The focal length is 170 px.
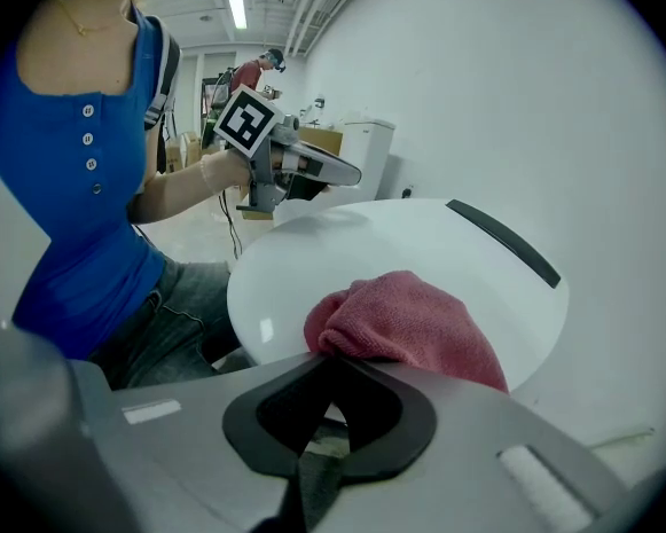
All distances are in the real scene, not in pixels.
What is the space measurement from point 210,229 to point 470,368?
1.382m

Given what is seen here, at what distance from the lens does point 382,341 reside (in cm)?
9.3

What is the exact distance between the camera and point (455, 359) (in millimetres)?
87

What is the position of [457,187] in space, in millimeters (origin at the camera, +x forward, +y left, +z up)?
(537, -474, 299)

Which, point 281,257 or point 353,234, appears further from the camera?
point 353,234

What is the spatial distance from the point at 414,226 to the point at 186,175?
373mm

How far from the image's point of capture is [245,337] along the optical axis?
4.62 inches

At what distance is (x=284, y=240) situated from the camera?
0.723 ft

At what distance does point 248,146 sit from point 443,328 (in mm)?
251

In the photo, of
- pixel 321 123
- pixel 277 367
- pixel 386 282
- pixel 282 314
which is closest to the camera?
pixel 277 367

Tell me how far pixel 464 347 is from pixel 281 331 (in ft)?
0.417

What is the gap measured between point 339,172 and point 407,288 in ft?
0.585

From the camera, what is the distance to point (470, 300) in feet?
0.521

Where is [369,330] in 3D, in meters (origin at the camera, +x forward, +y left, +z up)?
(0.097, -0.021, -0.038)

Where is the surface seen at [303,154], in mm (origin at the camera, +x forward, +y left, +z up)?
(186, 36, 136)

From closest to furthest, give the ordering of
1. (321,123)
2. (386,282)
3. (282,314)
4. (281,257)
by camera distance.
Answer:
(386,282), (282,314), (281,257), (321,123)

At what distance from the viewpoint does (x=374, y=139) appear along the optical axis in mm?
669

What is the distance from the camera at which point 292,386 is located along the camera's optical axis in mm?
65

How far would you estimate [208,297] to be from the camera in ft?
0.933

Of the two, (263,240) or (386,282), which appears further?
(263,240)

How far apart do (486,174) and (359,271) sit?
0.626 meters

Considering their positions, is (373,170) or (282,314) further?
(373,170)

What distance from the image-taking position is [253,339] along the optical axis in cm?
11.7
